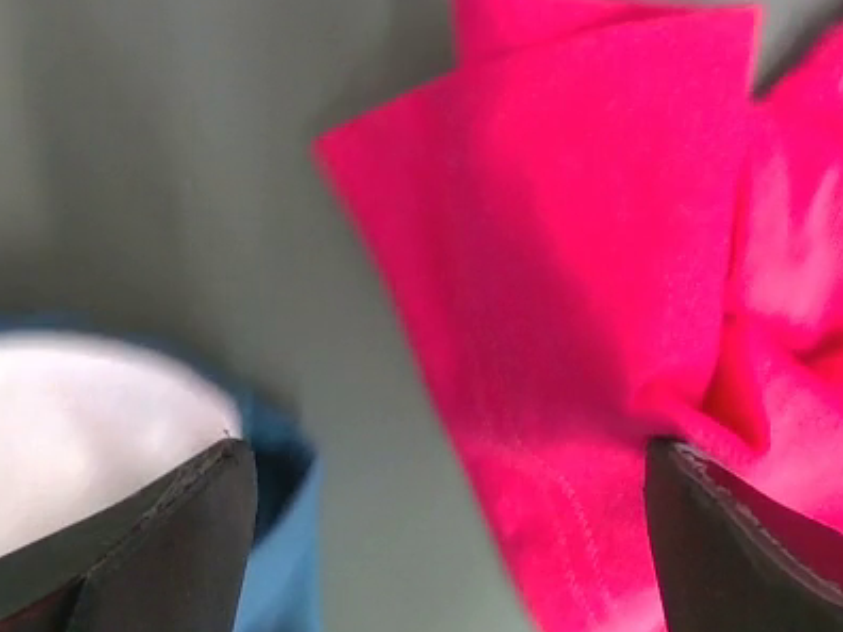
Q: find the forward offset of the pink cloth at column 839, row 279 from the fingertips along the tool axis
(in inches)
A: Around 1.4 inches.
Q: Relative to my fingertips, how far to the side is the pink cloth? (in inches)
A: Right 3.0 inches.
